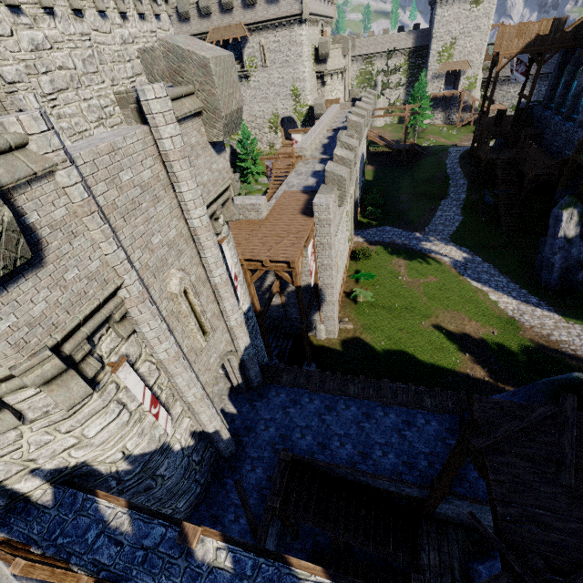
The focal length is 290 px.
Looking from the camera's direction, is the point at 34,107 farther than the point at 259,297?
No

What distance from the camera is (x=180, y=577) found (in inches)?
190

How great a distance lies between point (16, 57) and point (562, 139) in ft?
139

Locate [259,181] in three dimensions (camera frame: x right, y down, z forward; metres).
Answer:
(-4.61, -15.66, 41.59)

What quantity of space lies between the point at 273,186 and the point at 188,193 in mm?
16933

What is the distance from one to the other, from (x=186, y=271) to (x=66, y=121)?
19.3 ft

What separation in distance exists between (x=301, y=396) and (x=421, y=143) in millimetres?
57811

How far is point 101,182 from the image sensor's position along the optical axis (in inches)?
218

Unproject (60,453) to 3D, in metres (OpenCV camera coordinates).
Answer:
(-4.64, 3.25, 5.86)

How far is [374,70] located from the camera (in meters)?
63.2

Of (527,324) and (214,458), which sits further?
(527,324)

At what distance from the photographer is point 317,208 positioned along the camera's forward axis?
15.7 m

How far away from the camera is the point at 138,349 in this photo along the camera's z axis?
22.2 feet

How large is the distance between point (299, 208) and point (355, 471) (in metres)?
13.6

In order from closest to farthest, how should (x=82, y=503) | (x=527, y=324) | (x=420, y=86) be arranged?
(x=82, y=503) < (x=527, y=324) < (x=420, y=86)

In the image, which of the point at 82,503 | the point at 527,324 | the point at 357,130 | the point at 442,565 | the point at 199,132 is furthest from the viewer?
the point at 357,130

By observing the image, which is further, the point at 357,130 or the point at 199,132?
the point at 357,130

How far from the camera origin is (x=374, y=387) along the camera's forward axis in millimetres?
12383

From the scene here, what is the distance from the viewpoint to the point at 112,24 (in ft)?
32.2

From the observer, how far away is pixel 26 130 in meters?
3.95

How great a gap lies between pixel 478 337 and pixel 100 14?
2573cm

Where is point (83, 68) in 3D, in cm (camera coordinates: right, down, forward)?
(-644, -689, 902)

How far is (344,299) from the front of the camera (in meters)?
25.6
